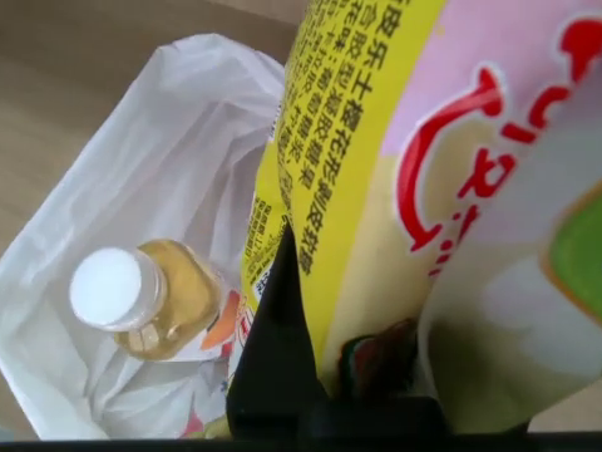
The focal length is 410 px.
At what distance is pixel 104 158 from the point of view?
29.6cm

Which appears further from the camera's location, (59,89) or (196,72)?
(59,89)

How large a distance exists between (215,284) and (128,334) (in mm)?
57

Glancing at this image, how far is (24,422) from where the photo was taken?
35.6 cm

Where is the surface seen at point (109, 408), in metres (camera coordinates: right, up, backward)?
(-0.147, -0.141, -0.319)

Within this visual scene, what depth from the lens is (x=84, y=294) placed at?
0.188m

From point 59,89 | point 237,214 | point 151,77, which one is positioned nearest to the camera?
point 151,77

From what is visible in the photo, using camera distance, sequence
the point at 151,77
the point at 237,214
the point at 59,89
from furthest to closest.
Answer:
the point at 59,89
the point at 237,214
the point at 151,77

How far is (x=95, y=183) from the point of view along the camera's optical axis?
30.0 cm

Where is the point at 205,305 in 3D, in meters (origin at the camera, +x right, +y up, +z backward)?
(-0.053, -0.045, -0.231)

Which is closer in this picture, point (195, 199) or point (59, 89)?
point (195, 199)

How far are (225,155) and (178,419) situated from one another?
8.61 inches

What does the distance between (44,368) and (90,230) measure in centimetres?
10.6

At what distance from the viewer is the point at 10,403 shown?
1.197 feet

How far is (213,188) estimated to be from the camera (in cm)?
36.7

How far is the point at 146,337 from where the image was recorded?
0.673 feet

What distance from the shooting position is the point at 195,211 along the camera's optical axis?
14.24 inches

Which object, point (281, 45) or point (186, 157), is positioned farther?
point (281, 45)

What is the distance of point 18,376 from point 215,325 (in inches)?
6.25

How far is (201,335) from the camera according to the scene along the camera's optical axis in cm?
23.1

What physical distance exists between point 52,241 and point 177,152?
0.112 meters

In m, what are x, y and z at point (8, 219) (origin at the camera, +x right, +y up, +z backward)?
(-0.308, 0.007, -0.438)

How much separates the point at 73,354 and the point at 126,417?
0.217 feet
